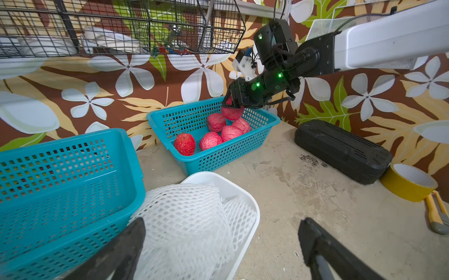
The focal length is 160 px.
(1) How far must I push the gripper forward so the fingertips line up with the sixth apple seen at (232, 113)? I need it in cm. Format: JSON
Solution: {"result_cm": 42.5}
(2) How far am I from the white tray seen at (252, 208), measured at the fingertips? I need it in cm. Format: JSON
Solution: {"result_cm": 19.3}
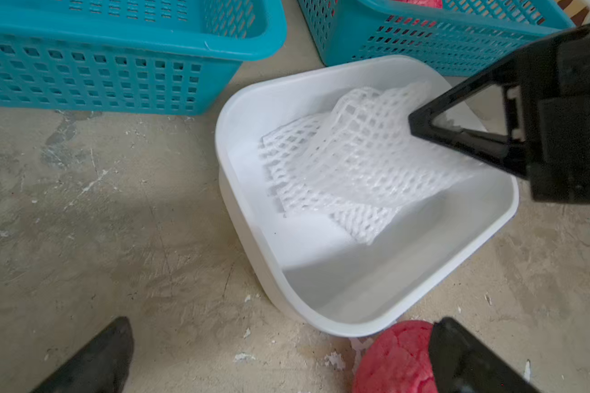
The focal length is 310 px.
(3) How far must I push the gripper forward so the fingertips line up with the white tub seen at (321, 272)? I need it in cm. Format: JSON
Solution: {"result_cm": 11.2}
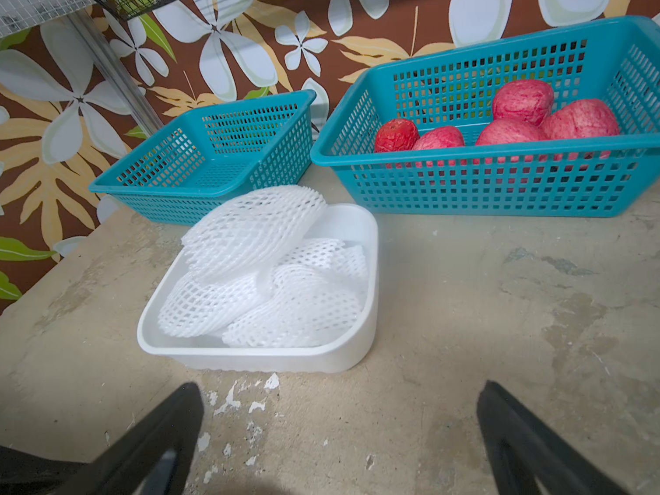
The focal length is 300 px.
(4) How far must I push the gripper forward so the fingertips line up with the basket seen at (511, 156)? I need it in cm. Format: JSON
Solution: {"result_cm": 20.6}
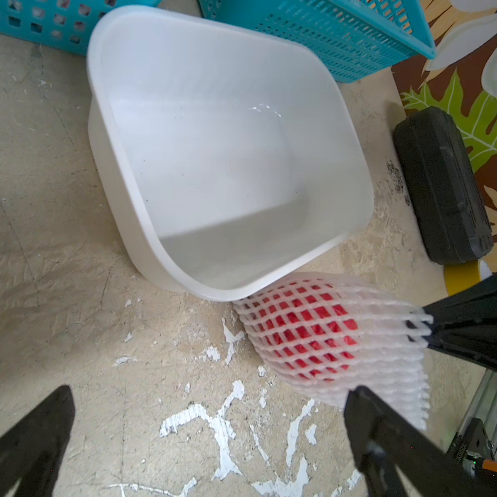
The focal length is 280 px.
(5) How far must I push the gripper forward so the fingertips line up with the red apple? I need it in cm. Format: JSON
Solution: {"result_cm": 7.4}
